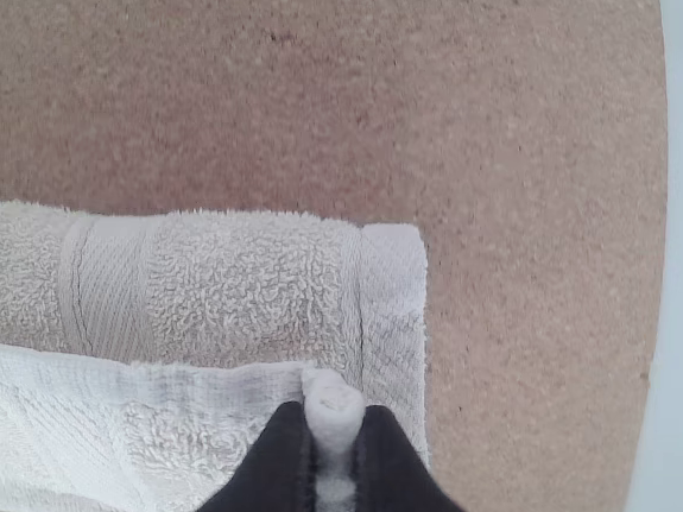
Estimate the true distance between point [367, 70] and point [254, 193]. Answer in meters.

Around 0.048 m

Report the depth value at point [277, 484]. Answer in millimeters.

Around 64 mm

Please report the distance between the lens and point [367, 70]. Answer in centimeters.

Around 18.4 cm

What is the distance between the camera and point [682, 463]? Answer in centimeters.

Around 20.0 cm

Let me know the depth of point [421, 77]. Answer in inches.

Around 7.3 in

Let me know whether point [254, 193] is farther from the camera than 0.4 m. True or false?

False

